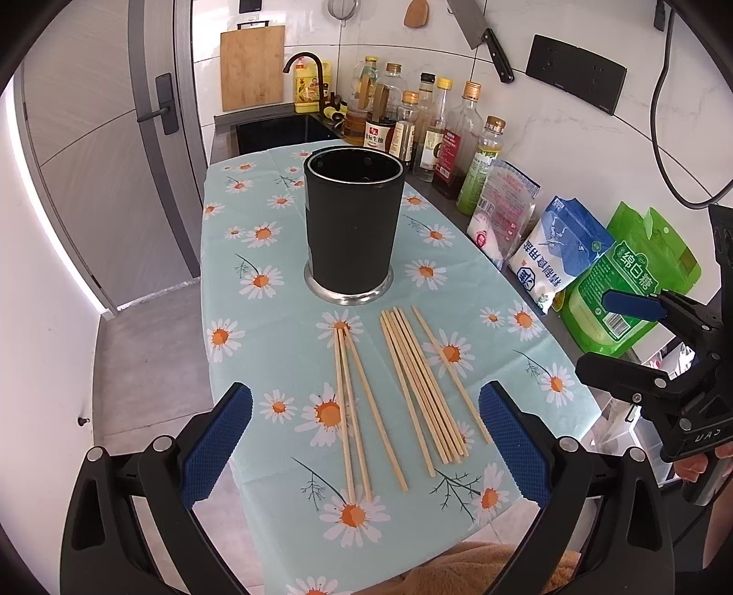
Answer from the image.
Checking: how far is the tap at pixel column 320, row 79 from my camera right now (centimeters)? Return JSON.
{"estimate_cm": 79.2}
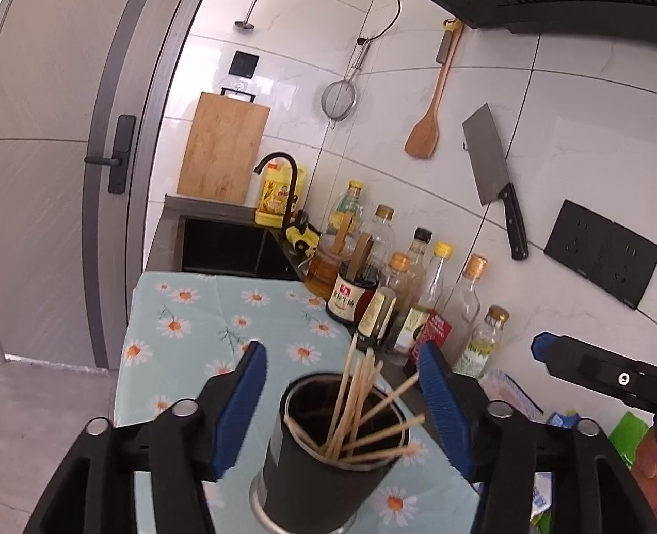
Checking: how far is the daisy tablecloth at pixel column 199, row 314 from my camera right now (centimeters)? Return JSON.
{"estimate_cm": 55.0}
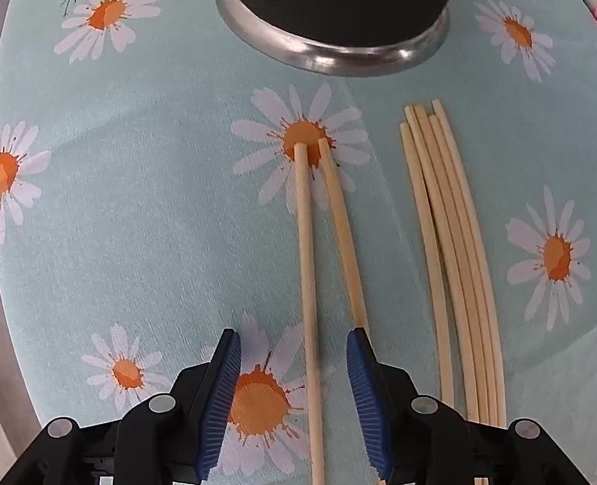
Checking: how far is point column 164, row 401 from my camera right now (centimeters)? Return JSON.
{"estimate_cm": 7.5}
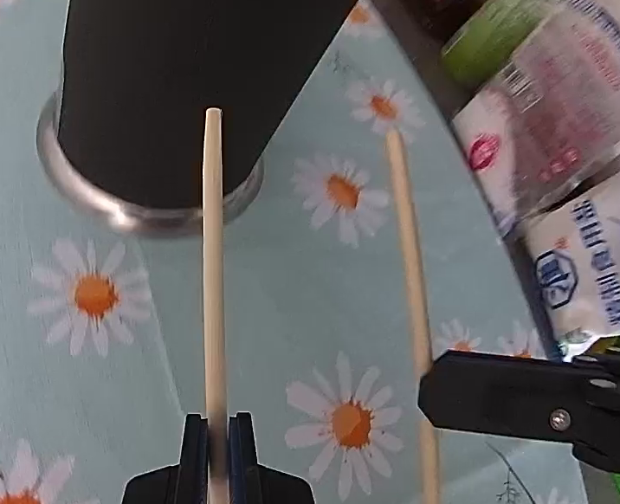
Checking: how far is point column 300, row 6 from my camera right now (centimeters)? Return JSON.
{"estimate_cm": 15.5}
